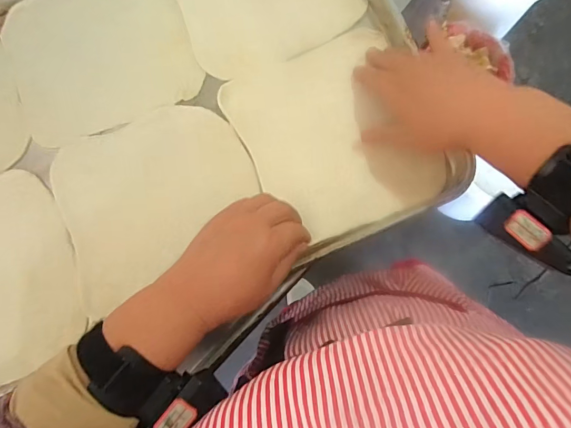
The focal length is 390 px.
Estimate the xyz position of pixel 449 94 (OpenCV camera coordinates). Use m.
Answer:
(0.129, -0.094, 0.295)

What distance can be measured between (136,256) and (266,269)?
163 millimetres

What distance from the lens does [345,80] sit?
0.399 meters

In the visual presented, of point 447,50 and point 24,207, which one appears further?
point 24,207

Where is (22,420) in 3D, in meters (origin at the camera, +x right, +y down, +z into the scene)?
(-0.161, 0.127, 0.251)

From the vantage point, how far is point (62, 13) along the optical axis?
17.61 inches

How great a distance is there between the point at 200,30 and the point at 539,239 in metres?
0.384

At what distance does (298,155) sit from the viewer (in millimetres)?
394

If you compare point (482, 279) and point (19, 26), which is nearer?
point (19, 26)

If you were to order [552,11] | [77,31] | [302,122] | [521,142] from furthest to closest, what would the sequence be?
1. [552,11]
2. [77,31]
3. [302,122]
4. [521,142]

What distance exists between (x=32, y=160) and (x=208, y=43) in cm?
22.1

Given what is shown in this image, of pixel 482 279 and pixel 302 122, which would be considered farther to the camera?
pixel 482 279

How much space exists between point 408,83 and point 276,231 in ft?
0.557

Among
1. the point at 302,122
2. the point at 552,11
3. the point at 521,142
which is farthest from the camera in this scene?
the point at 552,11

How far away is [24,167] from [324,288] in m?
0.354

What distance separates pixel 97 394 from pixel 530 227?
1.048 ft

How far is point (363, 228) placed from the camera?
0.363m

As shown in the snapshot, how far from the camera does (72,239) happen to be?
40.2 centimetres

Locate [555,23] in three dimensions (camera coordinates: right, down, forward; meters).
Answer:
(0.983, -0.693, 1.346)

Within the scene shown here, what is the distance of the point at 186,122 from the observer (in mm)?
411

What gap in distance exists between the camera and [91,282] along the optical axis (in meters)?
0.393

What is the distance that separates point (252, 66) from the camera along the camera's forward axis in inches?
16.30

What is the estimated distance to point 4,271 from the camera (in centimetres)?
40.3
